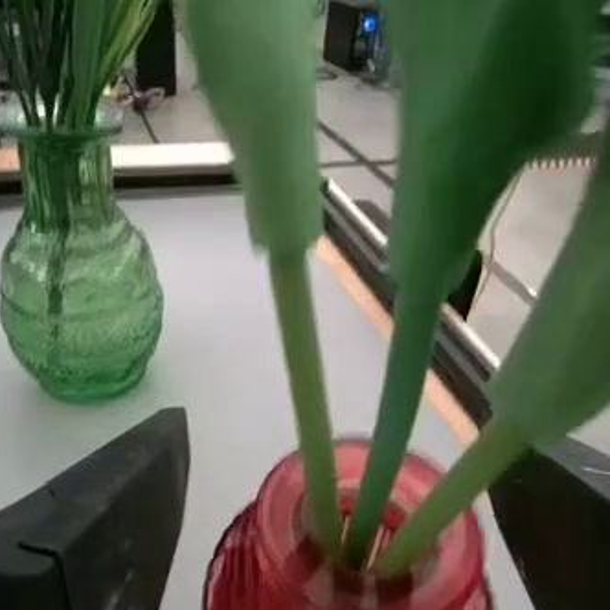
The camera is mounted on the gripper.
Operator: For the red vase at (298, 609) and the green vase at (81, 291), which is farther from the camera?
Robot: The green vase is farther.
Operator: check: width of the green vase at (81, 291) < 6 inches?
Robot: yes
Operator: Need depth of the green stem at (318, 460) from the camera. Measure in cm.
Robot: The camera is 8.9 centimeters from the green stem at (318, 460).
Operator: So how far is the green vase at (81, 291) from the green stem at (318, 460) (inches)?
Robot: Around 7.8 inches.
